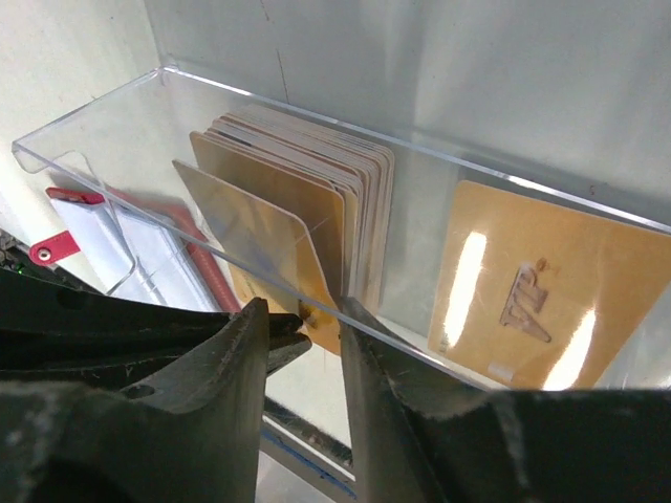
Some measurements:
Q1. which is deeper the spot at pixel (x=84, y=362) or the spot at pixel (x=5, y=240)
A1. the spot at pixel (x=5, y=240)

Q2. whether the spot at pixel (x=388, y=197) is farther from the viewer than the spot at pixel (x=644, y=57)
(Y/N)
A2. Y

Q3. What is the depth value of the spot at pixel (x=598, y=375)?
A3. 14.2 centimeters

Q4. The spot at pixel (x=598, y=375) is how far from the spot at pixel (x=388, y=197)?
A4. 8.4 centimeters

Q5. How far from the camera would you say the spot at pixel (x=482, y=104) is?
A5. 11.1 centimeters

Q6. Would you say the spot at pixel (x=552, y=155) sits under 30 centimeters away from the camera? (Y/N)
A6. Y

Q7. how far away is the spot at pixel (x=84, y=362) from the spot at pixel (x=644, y=57)
A7. 14.5 centimeters

